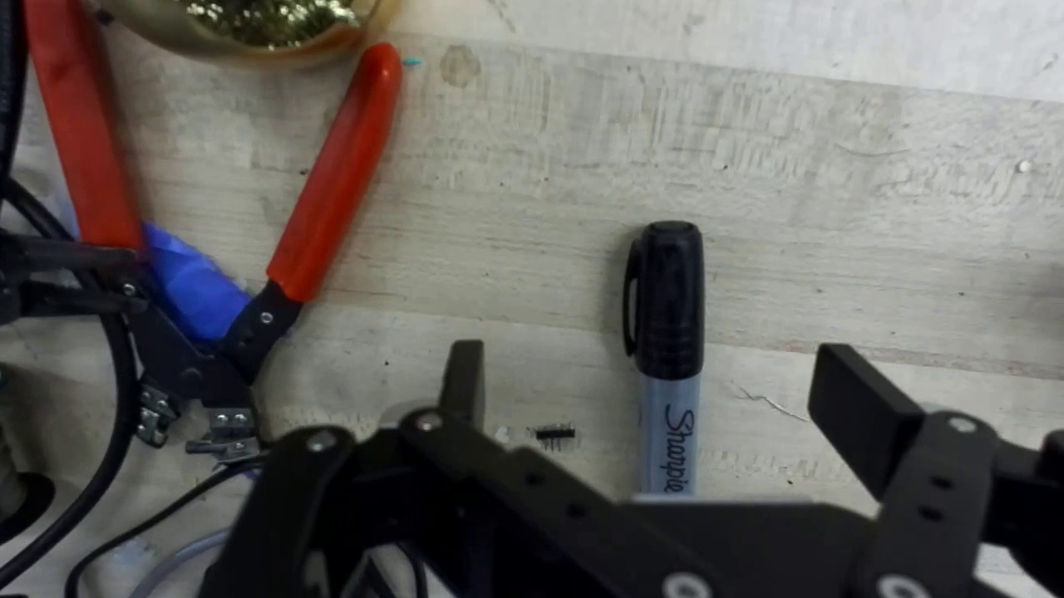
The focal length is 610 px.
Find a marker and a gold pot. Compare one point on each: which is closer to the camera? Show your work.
Marker: pixel (667, 314), depth ≈ 19.4 cm
Gold pot: pixel (186, 26), depth ≈ 13.4 cm
Depths: 13.4 < 19.4
Closer to the camera: gold pot
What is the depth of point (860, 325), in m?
0.217
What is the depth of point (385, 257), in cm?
21.4
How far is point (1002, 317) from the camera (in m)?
0.213
